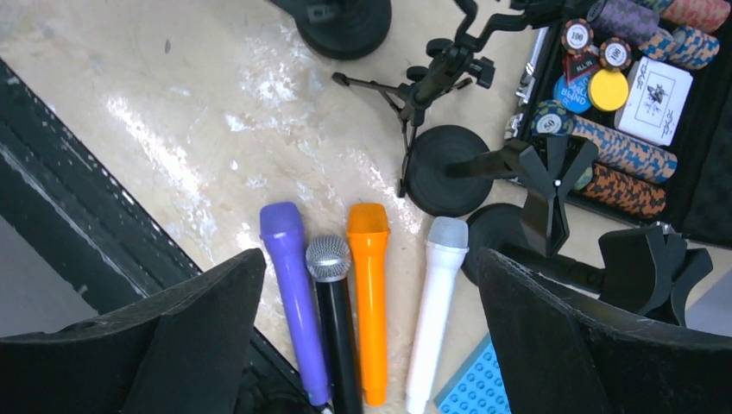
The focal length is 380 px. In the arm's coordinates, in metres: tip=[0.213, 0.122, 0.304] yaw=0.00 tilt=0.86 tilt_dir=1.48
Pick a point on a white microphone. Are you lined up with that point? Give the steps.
White microphone: pixel (448, 230)
Where the gripper would land if lowered vertically: (345, 246)
Error right in the picture ~ 0.113 m
Error up in the picture ~ 0.017 m
Picture right, in the arm's axes = (cos(yaw), sin(yaw)) = (cos(0.00), sin(0.00)) = (1.000, 0.000)
Picture up, in the arm's axes = (-sin(yaw), cos(yaw)) = (0.000, 1.000)
Move = error right * picture right + error up * picture up = 0.113 * (1.000, 0.000) + 0.017 * (0.000, 1.000) = (0.113, 0.017) m
Goal = tip + move = (0.213, 0.122) + (0.113, 0.017) = (0.326, 0.139) m
Distance to move = sqrt(0.113**2 + 0.017**2) = 0.114 m
Lined up (within 0.02 m)? 0.114 >= 0.02, so no
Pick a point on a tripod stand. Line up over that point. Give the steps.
Tripod stand: pixel (435, 79)
Where the gripper would land if lowered vertically: (345, 246)
Error right in the picture ~ 0.060 m
Error up in the picture ~ 0.129 m
Picture right, in the arm's axes = (cos(yaw), sin(yaw)) = (cos(0.00), sin(0.00)) = (1.000, 0.000)
Picture up, in the arm's axes = (-sin(yaw), cos(yaw)) = (0.000, 1.000)
Move = error right * picture right + error up * picture up = 0.060 * (1.000, 0.000) + 0.129 * (0.000, 1.000) = (0.060, 0.129) m
Goal = tip + move = (0.213, 0.122) + (0.060, 0.129) = (0.273, 0.251) m
Distance to move = sqrt(0.060**2 + 0.129**2) = 0.142 m
Lined up already (within 0.02 m)? 0.142 >= 0.02, so no
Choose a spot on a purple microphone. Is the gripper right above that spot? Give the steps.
Purple microphone: pixel (280, 220)
Where the gripper would land if lowered vertically: (345, 246)
Error right in the picture ~ -0.068 m
Error up in the picture ~ 0.028 m
Picture right, in the arm's axes = (cos(yaw), sin(yaw)) = (cos(0.00), sin(0.00)) = (1.000, 0.000)
Picture up, in the arm's axes = (-sin(yaw), cos(yaw)) = (0.000, 1.000)
Move = error right * picture right + error up * picture up = -0.068 * (1.000, 0.000) + 0.028 * (0.000, 1.000) = (-0.068, 0.028) m
Goal = tip + move = (0.213, 0.122) + (-0.068, 0.028) = (0.145, 0.150) m
Distance to move = sqrt((-0.068)**2 + 0.028**2) = 0.074 m
Lined up (within 0.02 m)? 0.074 >= 0.02, so no
